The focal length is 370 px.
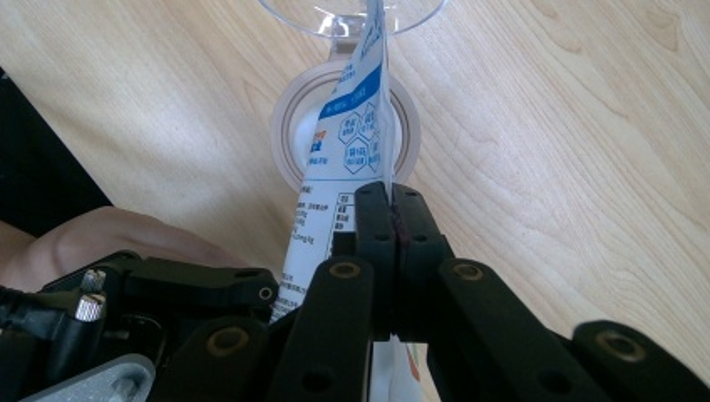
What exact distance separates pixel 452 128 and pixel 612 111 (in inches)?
5.04

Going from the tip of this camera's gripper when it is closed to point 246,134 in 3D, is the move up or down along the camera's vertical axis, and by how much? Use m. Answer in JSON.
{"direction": "up", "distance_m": 0.057}

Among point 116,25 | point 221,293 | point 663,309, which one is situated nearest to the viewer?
point 221,293

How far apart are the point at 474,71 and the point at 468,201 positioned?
0.10 m

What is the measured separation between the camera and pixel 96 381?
0.10m

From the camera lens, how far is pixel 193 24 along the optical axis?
10.77 inches

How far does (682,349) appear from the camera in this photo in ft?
0.98

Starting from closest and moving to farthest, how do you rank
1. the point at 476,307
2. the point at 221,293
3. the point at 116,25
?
the point at 476,307
the point at 221,293
the point at 116,25

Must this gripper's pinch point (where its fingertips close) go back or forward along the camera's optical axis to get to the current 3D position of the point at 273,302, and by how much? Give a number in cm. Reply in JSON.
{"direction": "forward", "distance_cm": 2.6}

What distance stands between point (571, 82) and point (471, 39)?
8.7 centimetres

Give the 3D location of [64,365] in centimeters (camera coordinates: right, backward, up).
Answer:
(-8.0, -10.0, -4.6)

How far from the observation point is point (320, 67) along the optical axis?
0.614 ft

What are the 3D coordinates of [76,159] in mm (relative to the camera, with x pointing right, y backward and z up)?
(-218, -282, 32)

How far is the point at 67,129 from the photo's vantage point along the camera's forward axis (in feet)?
0.91

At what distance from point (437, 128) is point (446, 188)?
0.05 m

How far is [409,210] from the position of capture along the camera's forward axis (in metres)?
0.10

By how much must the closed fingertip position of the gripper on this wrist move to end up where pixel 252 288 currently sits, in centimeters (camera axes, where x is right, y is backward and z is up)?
(-4.6, -1.8, -2.5)

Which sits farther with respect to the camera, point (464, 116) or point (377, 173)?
point (464, 116)

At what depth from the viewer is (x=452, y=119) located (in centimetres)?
28.3

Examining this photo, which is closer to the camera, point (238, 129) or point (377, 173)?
point (377, 173)

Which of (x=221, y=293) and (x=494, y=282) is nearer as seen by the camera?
(x=494, y=282)

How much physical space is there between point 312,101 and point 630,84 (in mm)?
261

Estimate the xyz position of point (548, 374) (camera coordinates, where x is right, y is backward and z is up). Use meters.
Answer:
(0.027, -0.050, -0.024)

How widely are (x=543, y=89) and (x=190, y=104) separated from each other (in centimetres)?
27.4

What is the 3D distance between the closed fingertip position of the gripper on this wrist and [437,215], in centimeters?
18.4

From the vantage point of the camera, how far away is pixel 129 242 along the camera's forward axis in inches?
7.02

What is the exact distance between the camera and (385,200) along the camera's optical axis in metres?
0.11
